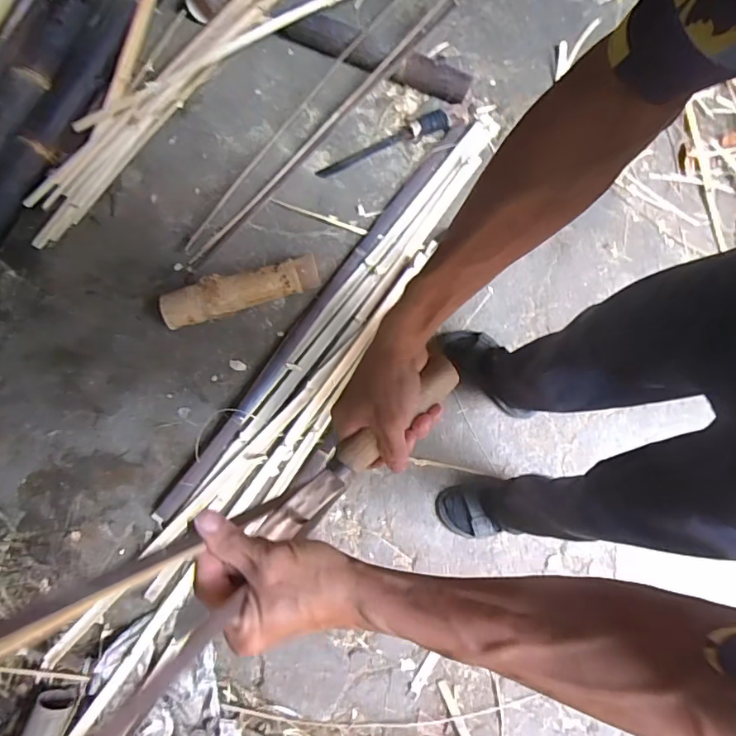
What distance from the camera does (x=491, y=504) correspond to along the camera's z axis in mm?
962

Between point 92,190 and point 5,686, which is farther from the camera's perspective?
point 92,190

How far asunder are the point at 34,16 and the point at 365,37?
756 mm

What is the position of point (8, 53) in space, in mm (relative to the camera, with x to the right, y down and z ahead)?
(-820, -718, 1115)

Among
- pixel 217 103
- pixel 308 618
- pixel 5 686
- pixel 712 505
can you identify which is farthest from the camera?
pixel 217 103

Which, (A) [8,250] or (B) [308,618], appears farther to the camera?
(A) [8,250]

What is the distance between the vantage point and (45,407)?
3.366ft

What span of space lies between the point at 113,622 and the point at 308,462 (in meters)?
0.475

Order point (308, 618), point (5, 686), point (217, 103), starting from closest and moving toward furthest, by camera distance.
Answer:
point (308, 618)
point (5, 686)
point (217, 103)

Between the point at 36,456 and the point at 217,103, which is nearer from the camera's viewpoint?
the point at 36,456

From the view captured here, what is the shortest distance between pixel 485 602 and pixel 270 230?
1021mm

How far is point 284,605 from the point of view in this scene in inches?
10.95

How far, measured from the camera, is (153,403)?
3.406ft

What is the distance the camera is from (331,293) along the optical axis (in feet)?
3.625

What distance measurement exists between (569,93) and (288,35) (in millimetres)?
1184

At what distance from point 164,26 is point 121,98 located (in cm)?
26.3

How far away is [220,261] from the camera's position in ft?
3.682

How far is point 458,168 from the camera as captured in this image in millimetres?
1191

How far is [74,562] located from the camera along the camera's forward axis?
96.1 centimetres

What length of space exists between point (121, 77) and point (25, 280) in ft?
1.768

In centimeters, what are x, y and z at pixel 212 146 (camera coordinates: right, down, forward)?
(-37.6, -53.3, 117.7)

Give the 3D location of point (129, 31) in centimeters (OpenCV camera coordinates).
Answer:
(-57.9, -81.6, 118.6)

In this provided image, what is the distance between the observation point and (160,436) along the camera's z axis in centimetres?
102.9
